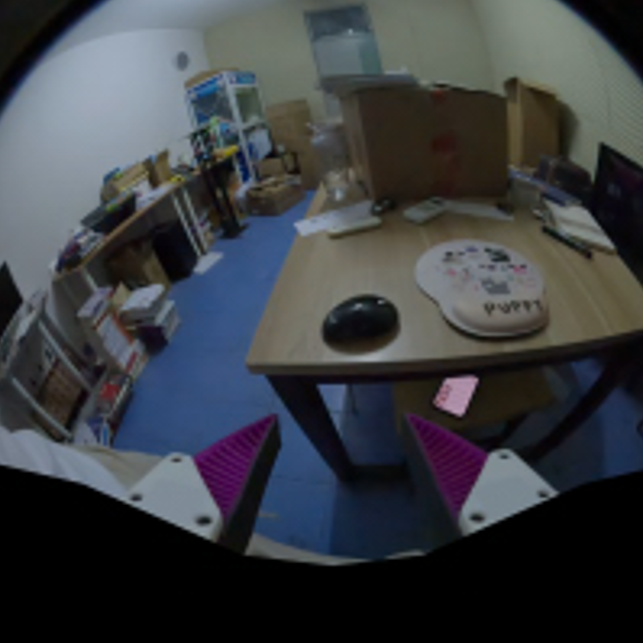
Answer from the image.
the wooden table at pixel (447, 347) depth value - 32.9 centimetres
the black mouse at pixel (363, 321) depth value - 35.6 centimetres
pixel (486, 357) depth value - 30.7 centimetres
